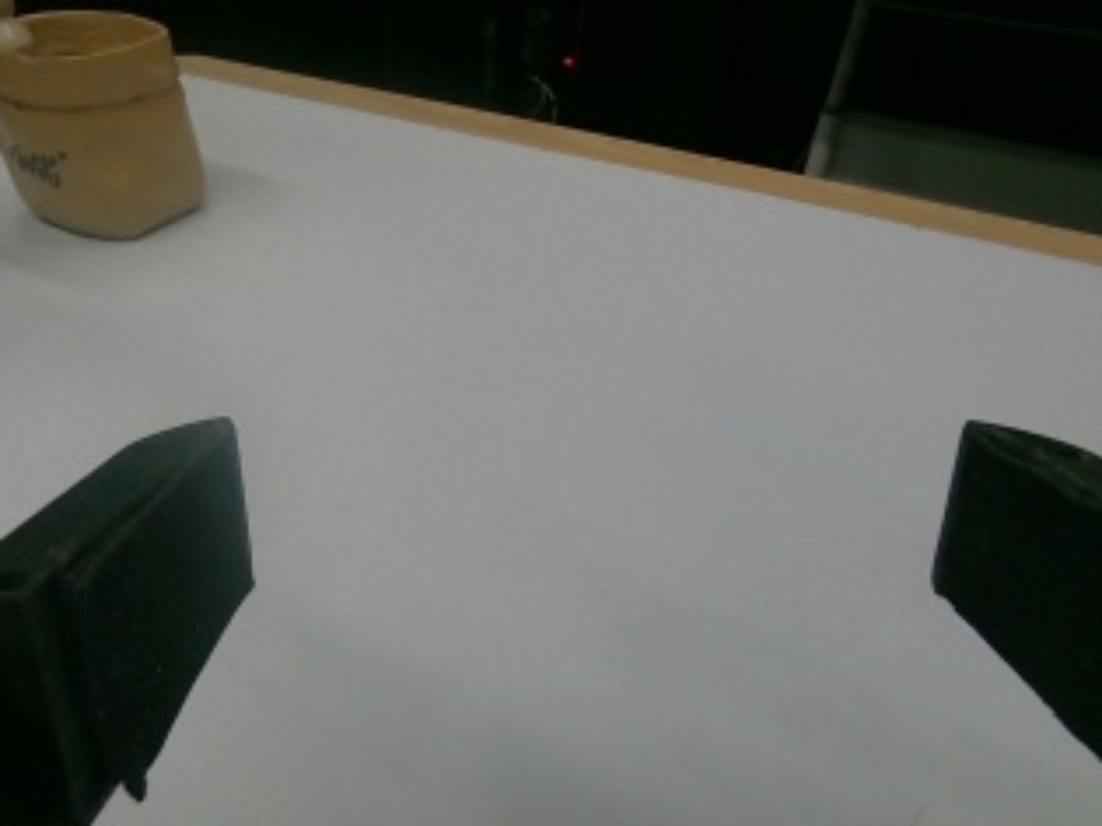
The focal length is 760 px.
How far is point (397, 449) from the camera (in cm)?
23.3
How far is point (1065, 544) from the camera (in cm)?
7.6
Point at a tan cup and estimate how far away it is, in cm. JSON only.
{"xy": [96, 134], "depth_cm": 30.5}
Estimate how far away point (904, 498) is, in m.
0.22
